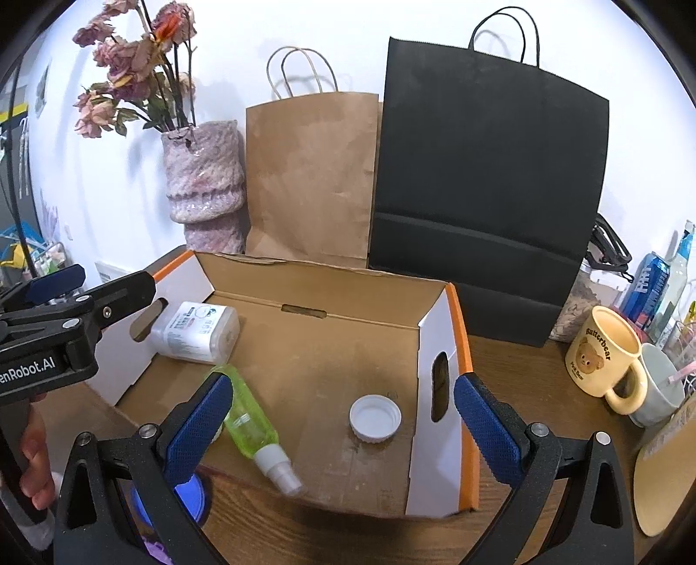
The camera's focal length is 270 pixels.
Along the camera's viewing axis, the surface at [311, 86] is 29.8 centimeters out.
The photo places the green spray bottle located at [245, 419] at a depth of 16.7 centimeters.
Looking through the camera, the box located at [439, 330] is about 24.5 centimeters away.
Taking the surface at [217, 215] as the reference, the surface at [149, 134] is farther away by 5.8 centimeters.
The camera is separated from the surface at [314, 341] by 28.6 centimeters.
